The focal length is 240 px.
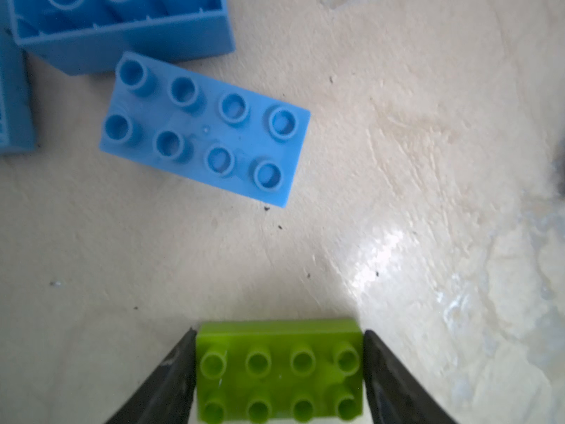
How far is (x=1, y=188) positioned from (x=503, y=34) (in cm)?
21.3

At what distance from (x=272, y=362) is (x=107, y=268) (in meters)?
0.07

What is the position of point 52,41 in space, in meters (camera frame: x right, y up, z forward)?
(-0.070, 0.049, 0.070)

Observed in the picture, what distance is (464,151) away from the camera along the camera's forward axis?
0.328 ft

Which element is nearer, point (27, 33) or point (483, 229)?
point (27, 33)

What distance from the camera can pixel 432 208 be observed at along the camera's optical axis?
101 mm

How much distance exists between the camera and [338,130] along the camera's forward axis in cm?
9.7

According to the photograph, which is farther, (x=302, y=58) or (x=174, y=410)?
(x=302, y=58)

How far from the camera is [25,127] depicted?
8.6 cm

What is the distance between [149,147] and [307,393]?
0.314 ft

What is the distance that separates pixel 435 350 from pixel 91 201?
15.4 cm

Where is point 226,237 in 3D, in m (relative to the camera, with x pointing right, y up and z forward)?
(-0.023, -0.010, 0.097)

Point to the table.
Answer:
(431, 147)

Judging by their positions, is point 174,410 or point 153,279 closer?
point 174,410

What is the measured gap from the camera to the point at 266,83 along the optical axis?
0.311 feet

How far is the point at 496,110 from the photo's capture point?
100 millimetres

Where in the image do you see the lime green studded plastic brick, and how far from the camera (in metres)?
(279, 370), 0.087 metres

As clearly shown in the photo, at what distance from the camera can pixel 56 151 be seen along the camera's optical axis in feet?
0.30

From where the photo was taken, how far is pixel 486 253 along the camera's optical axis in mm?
103
